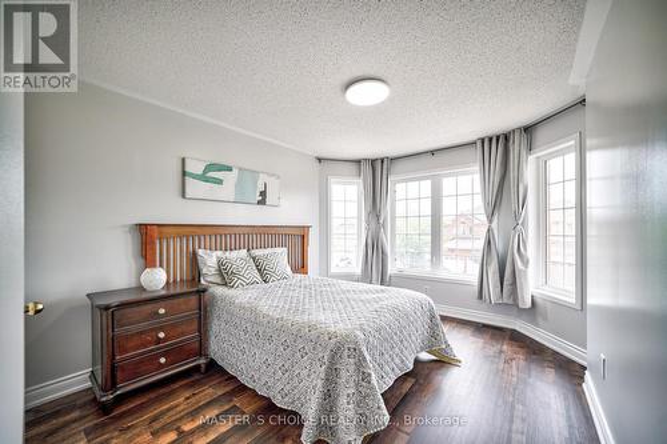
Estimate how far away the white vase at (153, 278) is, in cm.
213.5
